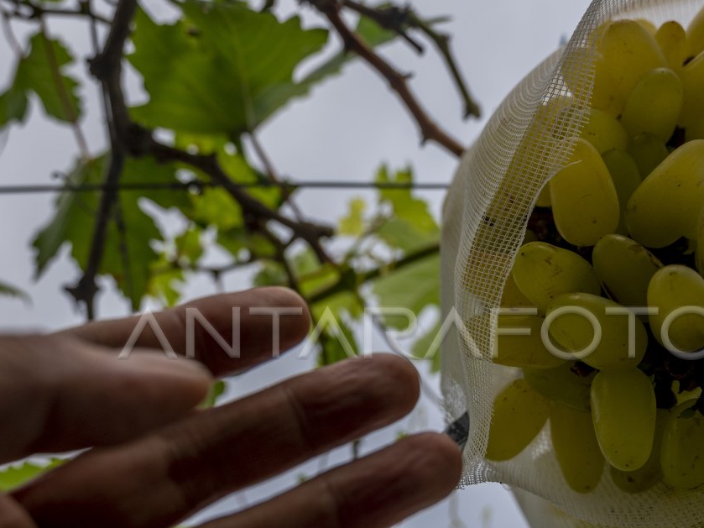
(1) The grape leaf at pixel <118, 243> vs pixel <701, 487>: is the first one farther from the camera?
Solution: yes
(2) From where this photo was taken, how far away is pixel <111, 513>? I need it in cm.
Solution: 25.3 centimetres
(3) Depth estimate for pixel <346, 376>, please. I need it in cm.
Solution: 26.7 centimetres
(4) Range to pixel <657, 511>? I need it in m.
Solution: 0.263 metres
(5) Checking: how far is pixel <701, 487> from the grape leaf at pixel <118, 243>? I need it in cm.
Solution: 30.2 centimetres
